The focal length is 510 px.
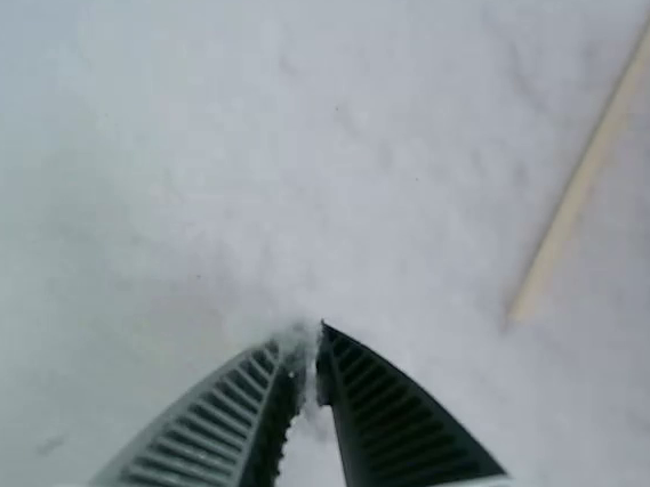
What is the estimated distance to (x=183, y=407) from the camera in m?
0.098

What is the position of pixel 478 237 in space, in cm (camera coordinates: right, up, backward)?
(5.1, 0.2, -17.0)

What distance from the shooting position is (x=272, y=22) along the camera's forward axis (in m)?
0.201

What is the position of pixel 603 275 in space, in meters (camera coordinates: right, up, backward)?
(0.087, -0.010, -0.160)

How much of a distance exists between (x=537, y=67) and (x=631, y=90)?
3.0cm

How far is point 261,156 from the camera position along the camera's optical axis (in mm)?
193

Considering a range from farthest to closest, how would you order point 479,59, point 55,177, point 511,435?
point 55,177 → point 479,59 → point 511,435

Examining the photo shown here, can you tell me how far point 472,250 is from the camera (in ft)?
0.558

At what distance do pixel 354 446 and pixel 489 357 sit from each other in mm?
84

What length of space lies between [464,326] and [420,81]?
8.7cm

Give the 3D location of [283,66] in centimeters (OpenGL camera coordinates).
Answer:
(-1.6, 6.8, -19.7)

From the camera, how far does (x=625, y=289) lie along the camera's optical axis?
0.158m

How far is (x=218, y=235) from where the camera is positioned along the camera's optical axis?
192 millimetres

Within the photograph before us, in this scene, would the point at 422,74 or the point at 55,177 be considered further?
the point at 55,177

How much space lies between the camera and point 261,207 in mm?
190

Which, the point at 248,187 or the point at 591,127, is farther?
the point at 248,187

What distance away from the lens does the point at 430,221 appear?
175 millimetres

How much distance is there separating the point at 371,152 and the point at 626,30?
3.67 inches

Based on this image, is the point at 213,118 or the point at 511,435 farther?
the point at 213,118

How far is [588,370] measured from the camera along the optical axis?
0.514 feet

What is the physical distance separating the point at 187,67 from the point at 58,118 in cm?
6.0

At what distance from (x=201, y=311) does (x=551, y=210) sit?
0.125 meters

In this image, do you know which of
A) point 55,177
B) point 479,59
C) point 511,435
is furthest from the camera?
point 55,177
